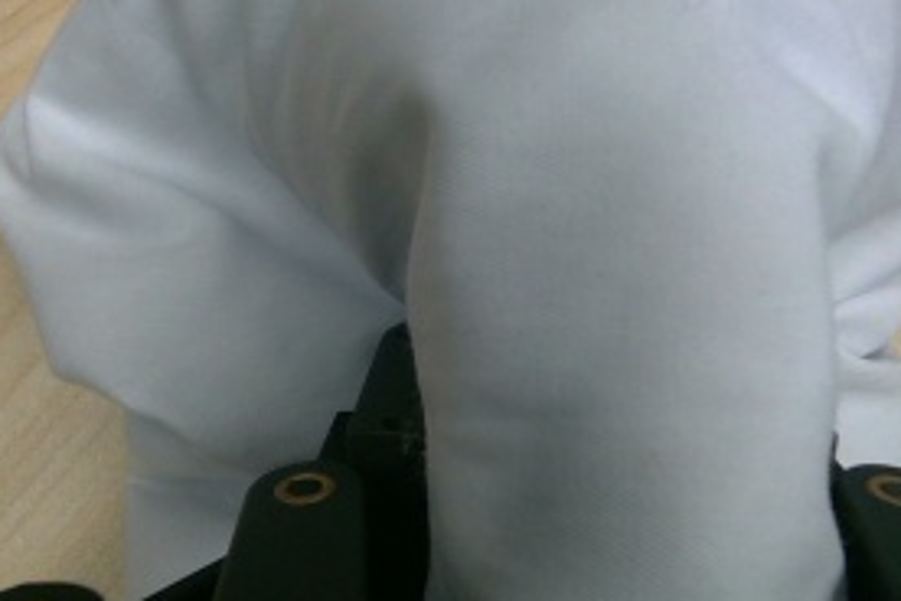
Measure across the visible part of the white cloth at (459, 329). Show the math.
Actual size ≈ 13.4 cm
Opposite edges: (44, 329), (892, 329)
Size in the image = 892 - 44 = 848 px
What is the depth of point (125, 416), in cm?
10.3
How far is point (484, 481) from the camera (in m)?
0.06
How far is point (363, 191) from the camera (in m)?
0.08
